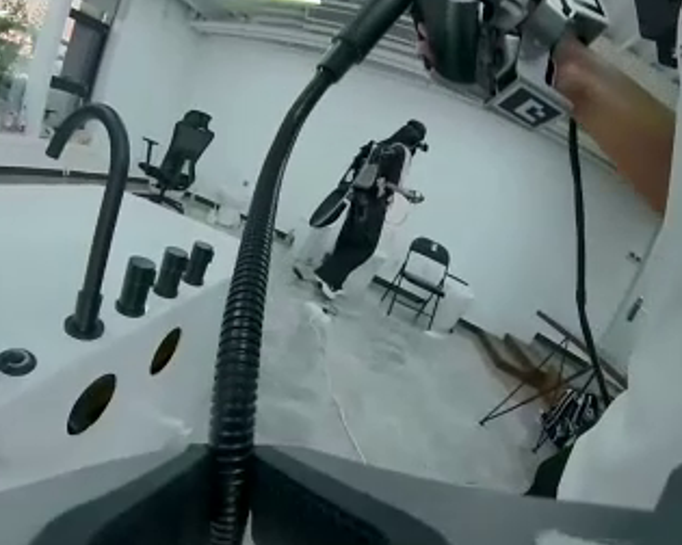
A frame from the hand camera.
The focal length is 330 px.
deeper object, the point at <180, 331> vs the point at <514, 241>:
The point at <514, 241>
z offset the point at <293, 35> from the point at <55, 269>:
3.10 meters
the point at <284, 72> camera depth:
3.90 meters
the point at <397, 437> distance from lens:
1.50 meters
